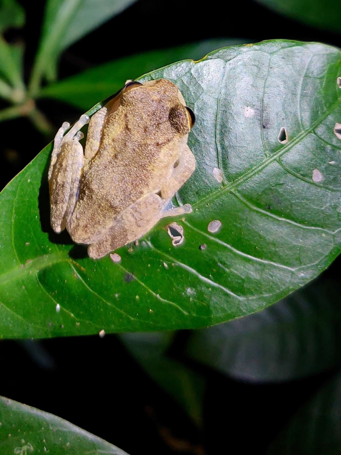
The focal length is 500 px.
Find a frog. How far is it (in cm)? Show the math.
Location: (121, 167)
Opposite edges: (72, 240), (176, 85)
Apparent span = √((176 - 72)² + (240 - 85)²) = 187 px
Real span ≈ 4.4 cm
Depth = focal length × real span / apparent span = 500 × 4.4 / 187 = 11.8 cm
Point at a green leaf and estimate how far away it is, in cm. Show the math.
Location: (122, 71)
Opposite edges: (41, 96), (237, 40)
Apparent span = √((237 - 41)² + (96 - 40)²) = 204 px
Real span ≈ 6.1 cm
Depth = focal length × real span / apparent span = 500 × 6.1 / 204 = 15.0 cm
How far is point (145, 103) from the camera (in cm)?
12.0
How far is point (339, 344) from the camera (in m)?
0.149
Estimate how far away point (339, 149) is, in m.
0.098
